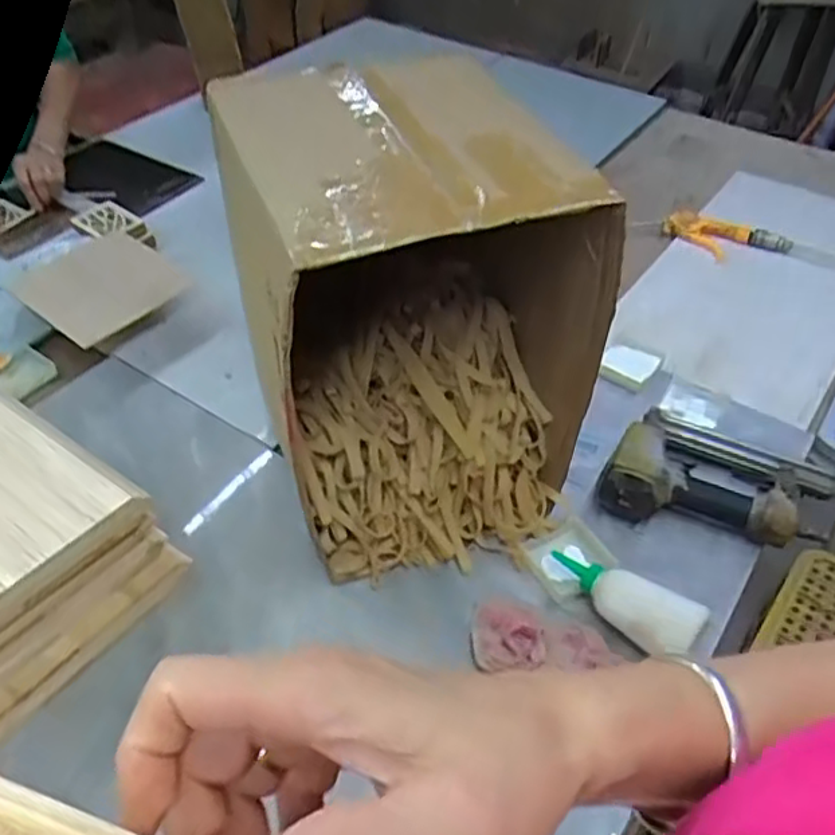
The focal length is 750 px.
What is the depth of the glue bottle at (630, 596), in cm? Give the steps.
Edges: (550, 553), (705, 625)
Physical size ≈ 16.4 cm
Size in pixels = √((705 - 550)² + (625 - 553)²) = 171 px
Depth = focal length × physical size / size in pixels = 750 × 16.4 / 171 = 71.9 cm
